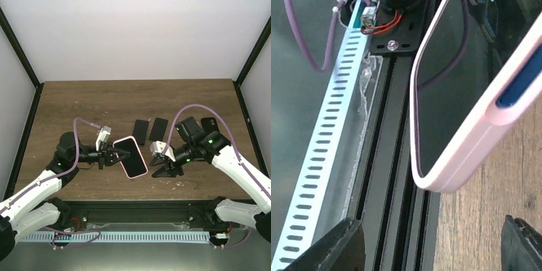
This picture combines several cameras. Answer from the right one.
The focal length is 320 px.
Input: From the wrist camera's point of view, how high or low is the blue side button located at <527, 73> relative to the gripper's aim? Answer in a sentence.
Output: Offset is 0.052 m up.
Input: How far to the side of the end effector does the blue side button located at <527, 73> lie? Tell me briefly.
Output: 0.020 m to the right, more or less.
